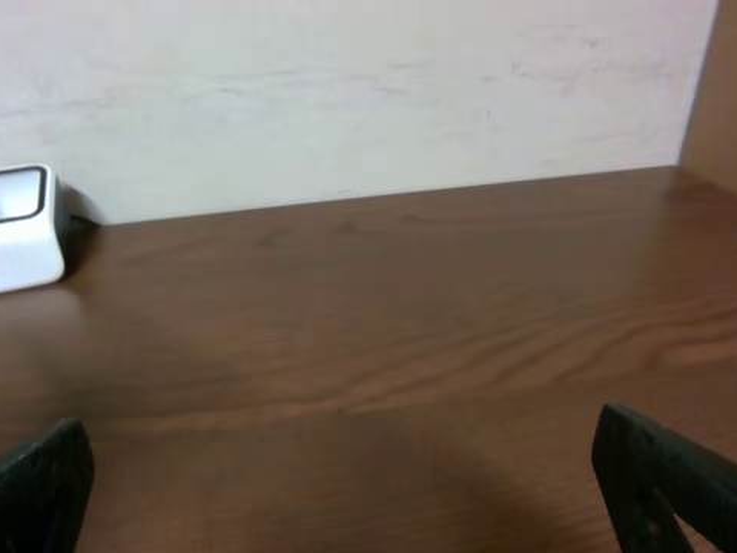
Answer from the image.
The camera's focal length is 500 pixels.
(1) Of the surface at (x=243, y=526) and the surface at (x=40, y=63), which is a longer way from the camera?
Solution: Probably the surface at (x=40, y=63).
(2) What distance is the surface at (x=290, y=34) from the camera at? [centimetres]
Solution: Roughly 50.2 cm from the viewpoint.
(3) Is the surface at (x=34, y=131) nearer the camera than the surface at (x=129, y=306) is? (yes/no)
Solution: no
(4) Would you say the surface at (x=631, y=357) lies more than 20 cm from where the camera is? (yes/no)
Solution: yes
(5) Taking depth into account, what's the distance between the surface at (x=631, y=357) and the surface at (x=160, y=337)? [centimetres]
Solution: They're about 34.4 cm apart.
